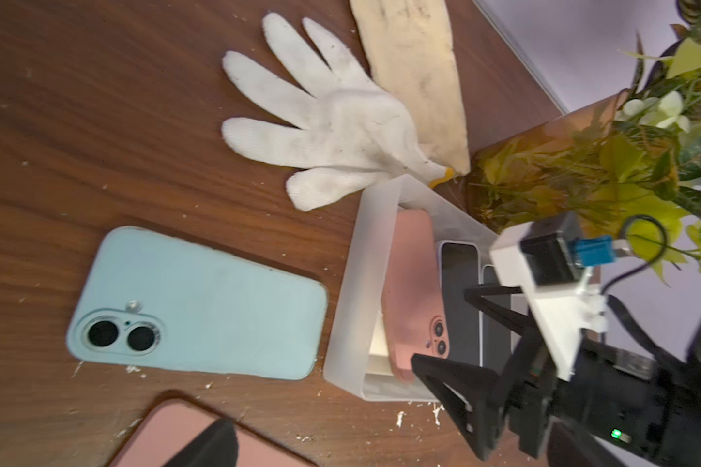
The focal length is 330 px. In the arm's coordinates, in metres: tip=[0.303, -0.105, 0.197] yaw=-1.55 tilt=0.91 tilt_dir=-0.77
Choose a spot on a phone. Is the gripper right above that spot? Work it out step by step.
Phone: at (180, 307)
Spot straight below the gripper: (218, 337)
Offset right in the image ≈ -0.024 m
Offset up in the image ≈ 0.020 m
Image right, in the arm's axes = (cos(yaw), sin(yaw)) = (cos(-1.55), sin(-1.55)) = (0.021, -1.000)
Image up, in the arm's axes = (-sin(yaw), cos(yaw)) = (1.000, 0.021)
Move = offset right × image right + offset up × image up = -0.024 × (0.021, -1.000) + 0.020 × (1.000, 0.021) = (0.019, 0.024) m
Goal = tip + move = (0.303, -0.105) + (0.019, 0.024) = (0.322, -0.081) m
Length of the move = √(0.019² + 0.024²) = 0.031 m
Lined up (within 0.02 m)? 0.031 ≥ 0.02, so no
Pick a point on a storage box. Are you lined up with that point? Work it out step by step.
Storage box: at (376, 198)
Spot straight below the gripper: (218, 337)
Offset right in the image ≈ 0.123 m
Offset up in the image ≈ 0.105 m
Image right, in the arm's axes = (cos(yaw), sin(yaw)) = (cos(-1.55), sin(-1.55)) = (0.021, -1.000)
Image up, in the arm's axes = (-sin(yaw), cos(yaw)) = (1.000, 0.021)
Move = offset right × image right + offset up × image up = 0.123 × (0.021, -1.000) + 0.105 × (1.000, 0.021) = (0.108, -0.121) m
Goal = tip + move = (0.303, -0.105) + (0.108, -0.121) = (0.411, -0.226) m
Length of the move = √(0.108² + (-0.121)²) = 0.162 m
Lined up (within 0.02 m)? 0.162 ≥ 0.02, so no
